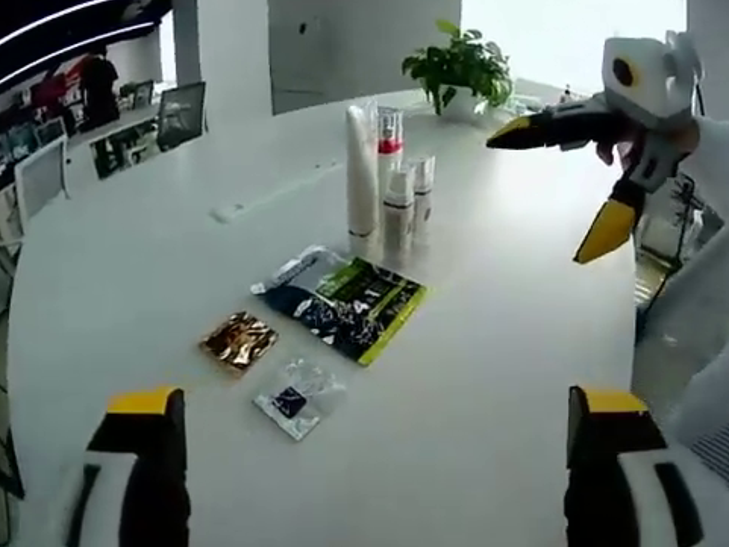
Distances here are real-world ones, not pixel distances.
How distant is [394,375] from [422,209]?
190mm

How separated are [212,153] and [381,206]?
631 mm

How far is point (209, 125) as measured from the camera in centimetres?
233.9

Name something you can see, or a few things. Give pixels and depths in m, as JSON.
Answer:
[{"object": "table", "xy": [496, 384], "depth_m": 0.255}]

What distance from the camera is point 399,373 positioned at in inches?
10.62

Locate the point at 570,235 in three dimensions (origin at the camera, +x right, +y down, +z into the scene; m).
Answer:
(0.325, -0.054, 0.429)

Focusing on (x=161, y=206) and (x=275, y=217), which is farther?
(x=161, y=206)

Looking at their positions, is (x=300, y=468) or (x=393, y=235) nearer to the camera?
(x=300, y=468)

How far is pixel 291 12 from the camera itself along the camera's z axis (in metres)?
2.578

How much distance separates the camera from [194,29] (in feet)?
5.861

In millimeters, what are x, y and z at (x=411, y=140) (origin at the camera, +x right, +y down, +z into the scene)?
(121, -347, 779)

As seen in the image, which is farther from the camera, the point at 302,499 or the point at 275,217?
the point at 275,217

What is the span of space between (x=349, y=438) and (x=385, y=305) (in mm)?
144

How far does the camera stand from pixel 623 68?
13.5 centimetres

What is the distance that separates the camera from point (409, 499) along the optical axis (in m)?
0.185

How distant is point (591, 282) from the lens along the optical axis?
0.344 meters

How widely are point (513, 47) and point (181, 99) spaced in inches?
95.50

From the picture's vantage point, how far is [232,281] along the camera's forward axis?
36.4 cm
